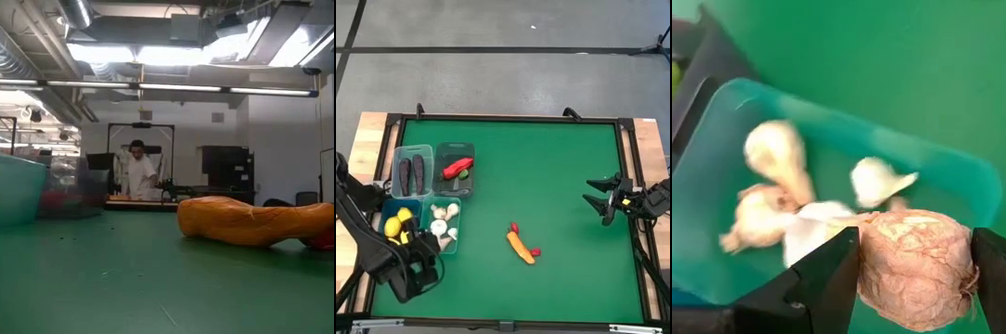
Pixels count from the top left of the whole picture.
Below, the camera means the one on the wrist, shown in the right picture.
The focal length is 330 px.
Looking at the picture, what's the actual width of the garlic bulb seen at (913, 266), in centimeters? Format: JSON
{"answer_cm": 3.4}

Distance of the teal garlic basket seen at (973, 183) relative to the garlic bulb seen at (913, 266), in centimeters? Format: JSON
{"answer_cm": 14.0}

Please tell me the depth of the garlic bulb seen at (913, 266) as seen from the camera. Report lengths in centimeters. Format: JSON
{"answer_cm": 9.2}

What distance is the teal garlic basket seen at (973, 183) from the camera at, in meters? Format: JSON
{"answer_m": 0.218}

